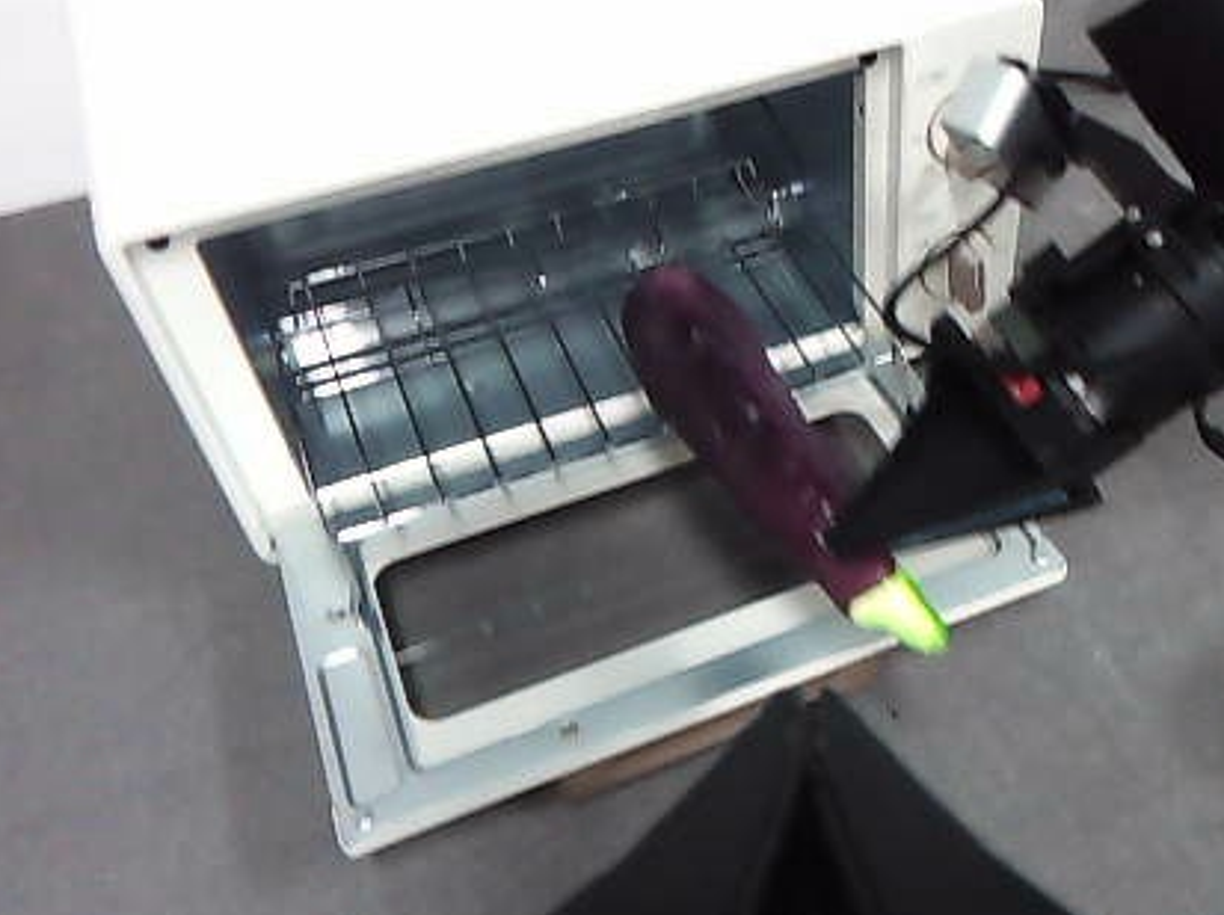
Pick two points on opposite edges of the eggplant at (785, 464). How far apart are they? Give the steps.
Actual span ≈ 4.2 cm
Endpoints: (734, 498), (826, 438)
Span in pixels = √((826 − 734)² + (498 − 438)²) = 110 px
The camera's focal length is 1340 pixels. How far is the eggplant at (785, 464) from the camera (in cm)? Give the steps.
Distance = focal length × actual span / span in pixels = 1340 × 4.2 / 110 = 51.2 cm
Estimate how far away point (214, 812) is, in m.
0.529
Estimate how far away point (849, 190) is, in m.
0.599
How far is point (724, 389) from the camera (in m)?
0.514
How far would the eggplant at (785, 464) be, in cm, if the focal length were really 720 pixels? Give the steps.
Distance = focal length × actual span / span in pixels = 720 × 4.2 / 110 = 27.5 cm
